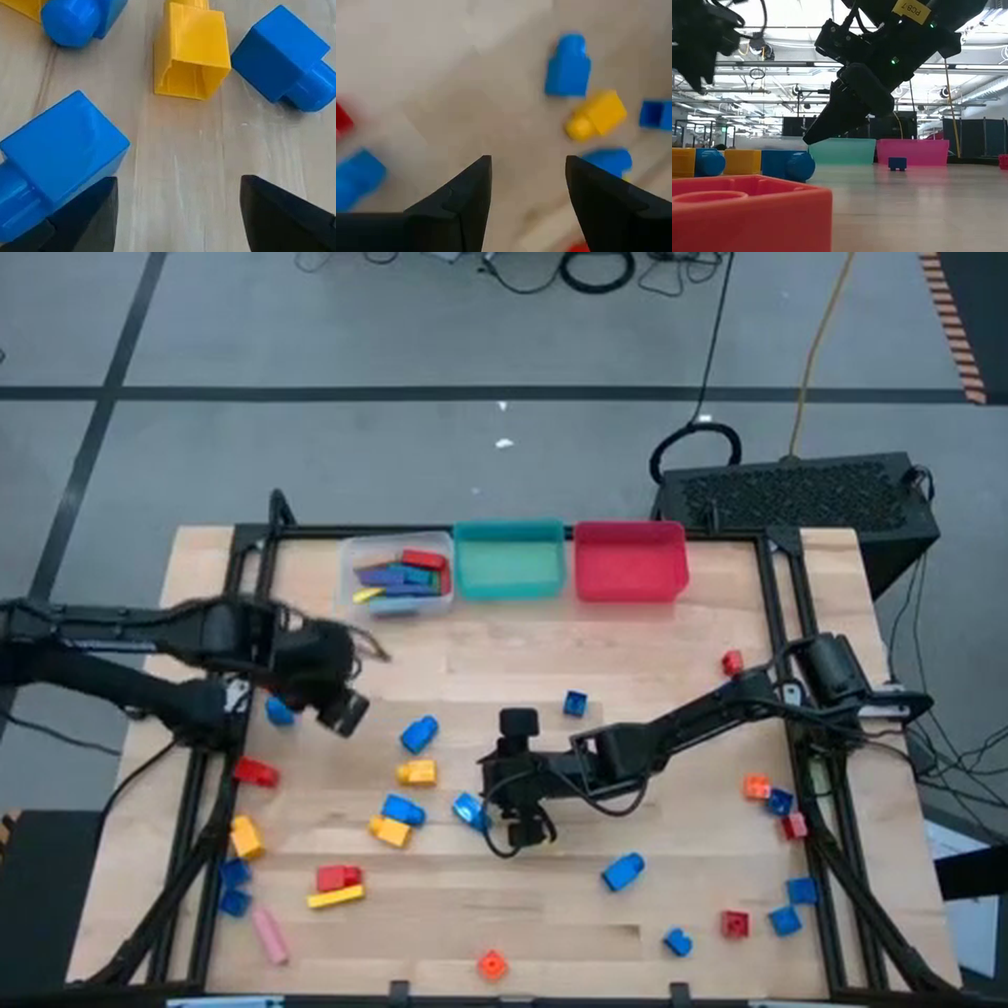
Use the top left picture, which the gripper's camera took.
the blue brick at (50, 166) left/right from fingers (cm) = 4 left
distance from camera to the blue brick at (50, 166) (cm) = 12
